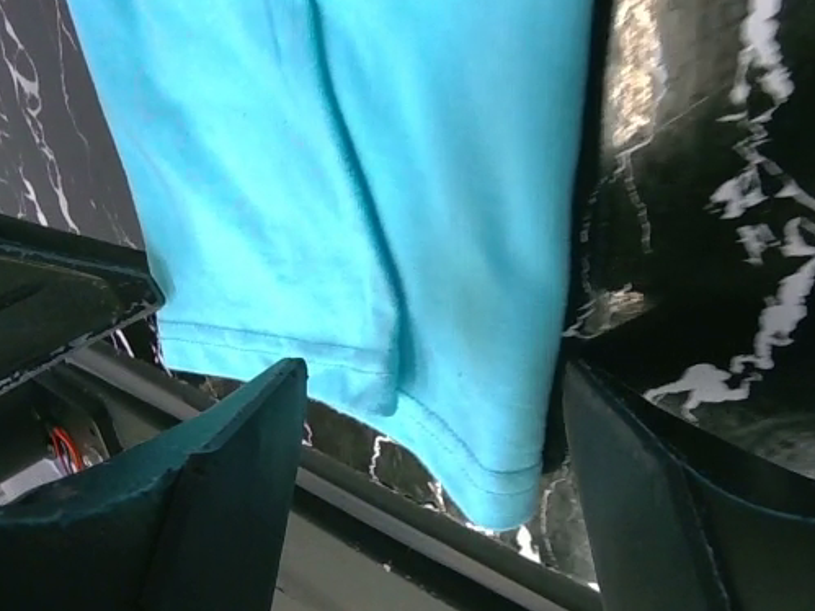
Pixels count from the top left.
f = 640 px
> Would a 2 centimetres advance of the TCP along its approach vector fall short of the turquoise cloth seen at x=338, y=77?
yes
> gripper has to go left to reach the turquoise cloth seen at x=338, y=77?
yes
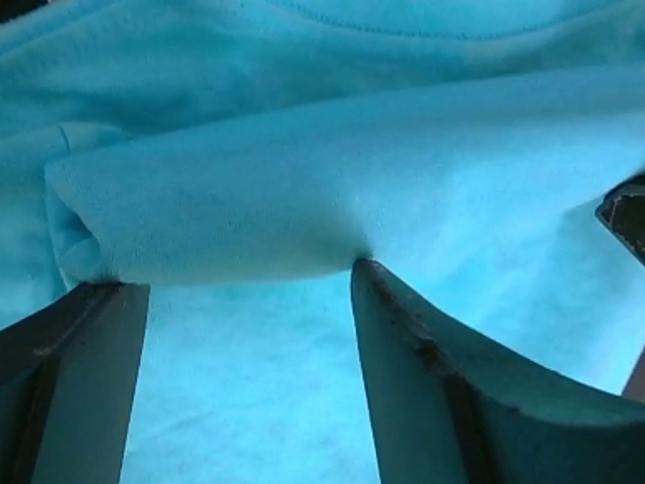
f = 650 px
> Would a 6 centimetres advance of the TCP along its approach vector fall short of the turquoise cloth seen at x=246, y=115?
no
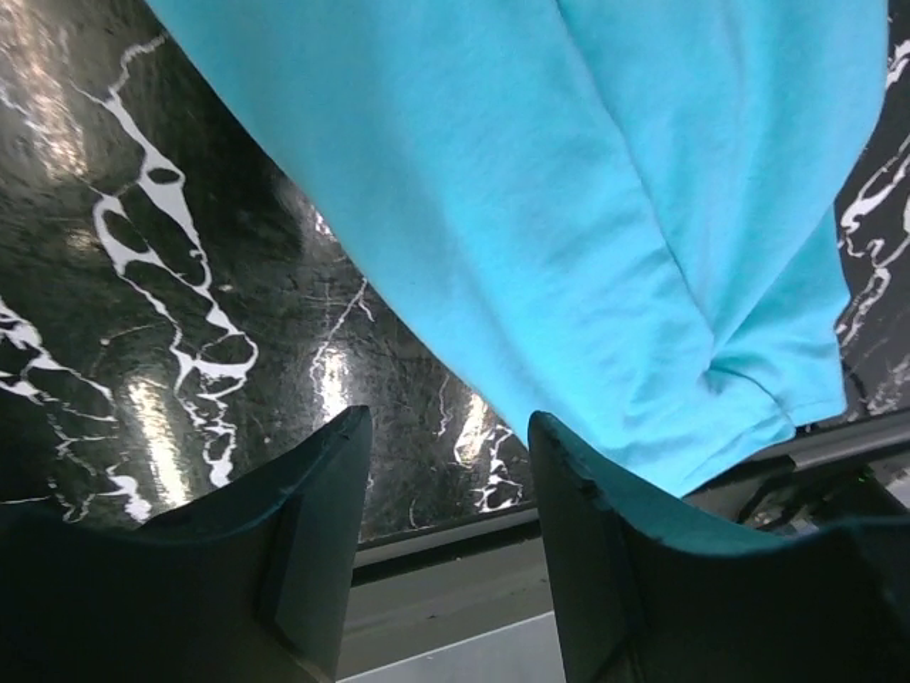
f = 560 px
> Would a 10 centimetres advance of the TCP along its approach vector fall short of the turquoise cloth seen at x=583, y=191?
no
